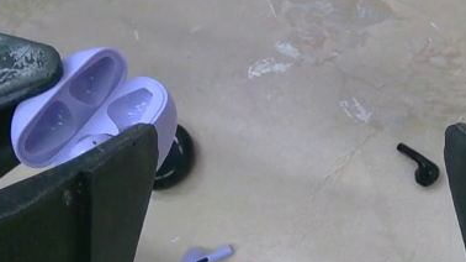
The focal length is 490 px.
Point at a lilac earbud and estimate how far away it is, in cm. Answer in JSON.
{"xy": [199, 258], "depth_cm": 30.7}
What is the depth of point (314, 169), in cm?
32.6
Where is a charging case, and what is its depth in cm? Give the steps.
Position in the image: (91, 104)
Edges: (18, 106), (175, 109)
Apparent span = sqrt((175 - 18)**2 + (109 - 106)**2) = 157 px
Real span ~ 5.0 cm
Distance from the camera = focal length * real span / apparent span = 490 * 5.0 / 157 = 15.6 cm
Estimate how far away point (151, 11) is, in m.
0.40
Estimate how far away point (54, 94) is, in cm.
15.5
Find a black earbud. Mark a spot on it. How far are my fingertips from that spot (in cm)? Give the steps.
Where the fingertips would meet: pixel (300, 134), depth ~ 15.0 cm
Black earbud: pixel (428, 172), depth ~ 30.3 cm
Forward = object depth - fingertip depth = 30.3 - 15.0 = 15.3 cm
Right of the fingertips ~ 7.9 cm
Down from the fingertips ~ 4.0 cm
Total distance = sqrt(forward**2 + right**2 + down**2) = sqrt(15.3**2 + 7.9**2 + 4.0**2) = 17.7 cm
